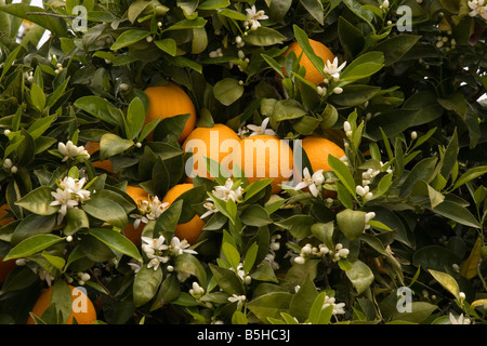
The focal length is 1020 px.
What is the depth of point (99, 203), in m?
1.208
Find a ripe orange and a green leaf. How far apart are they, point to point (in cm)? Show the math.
Ripe orange: pixel (78, 304), depth ≈ 123.0 cm
Green leaf: pixel (33, 245), depth ≈ 116.3 cm
Gap in the image plane ≈ 8.6 cm
Depth gap = 123.0 - 116.3 = 6.7 cm
Total distance = √(gap in the image plane² + depth gap²) = √(8.6² + 6.7²) = 10.9 cm
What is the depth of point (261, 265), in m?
1.234
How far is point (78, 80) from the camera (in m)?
1.434
